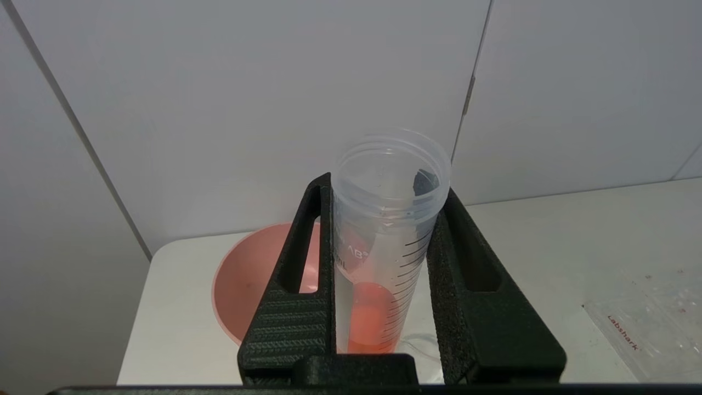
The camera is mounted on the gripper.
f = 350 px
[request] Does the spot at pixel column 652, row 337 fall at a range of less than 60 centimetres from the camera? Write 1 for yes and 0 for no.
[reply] 1
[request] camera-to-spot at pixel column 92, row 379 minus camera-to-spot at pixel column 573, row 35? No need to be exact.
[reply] 31 centimetres.
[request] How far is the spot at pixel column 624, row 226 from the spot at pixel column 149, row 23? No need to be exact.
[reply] 61 centimetres.
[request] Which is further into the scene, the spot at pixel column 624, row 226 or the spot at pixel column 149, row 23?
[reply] The spot at pixel column 624, row 226.
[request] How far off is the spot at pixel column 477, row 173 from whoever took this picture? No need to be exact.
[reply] 48 centimetres.
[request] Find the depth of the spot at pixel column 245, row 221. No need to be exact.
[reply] 46 centimetres.
